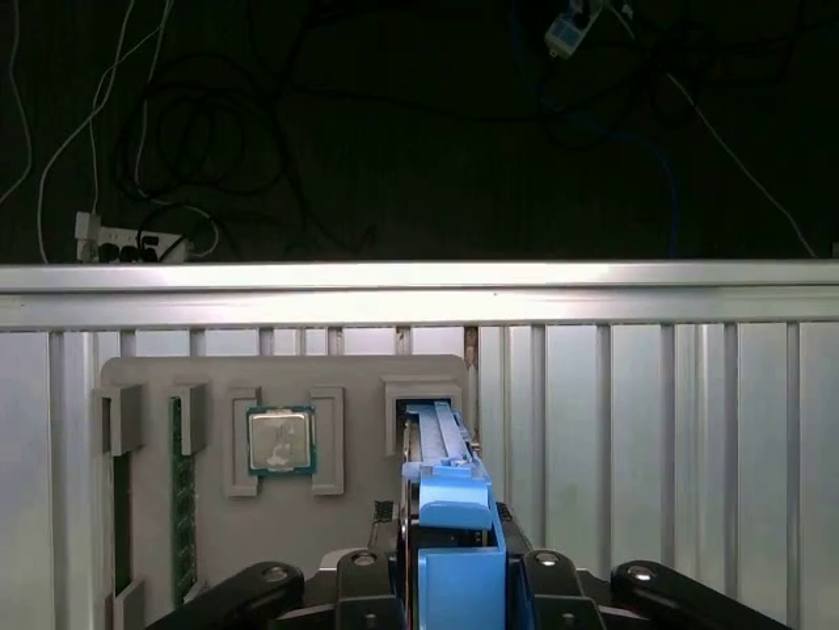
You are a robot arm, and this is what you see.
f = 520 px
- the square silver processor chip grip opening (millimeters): 35
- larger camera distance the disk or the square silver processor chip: square silver processor chip
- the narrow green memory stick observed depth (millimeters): 274
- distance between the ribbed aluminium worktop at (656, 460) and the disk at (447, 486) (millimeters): 223
